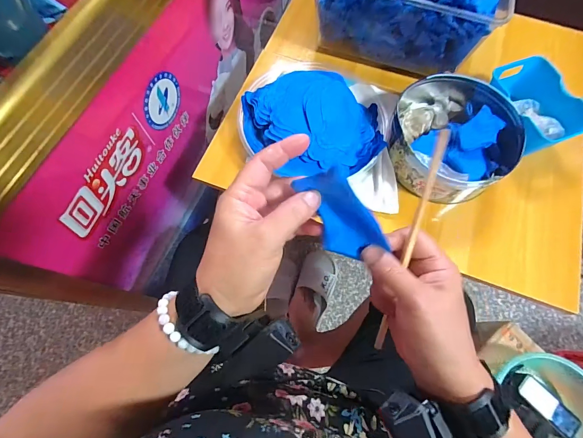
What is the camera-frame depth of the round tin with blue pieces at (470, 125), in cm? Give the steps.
Opposite edges: (389, 141), (525, 141)
Actual size across the line of sight ≈ 22.1 cm
Size in pixels = 525 − 389 = 136 px
Focal length ≈ 310 px
Depth = focal length × actual size / size in pixels = 310 × 22.1 / 136 = 50.4 cm
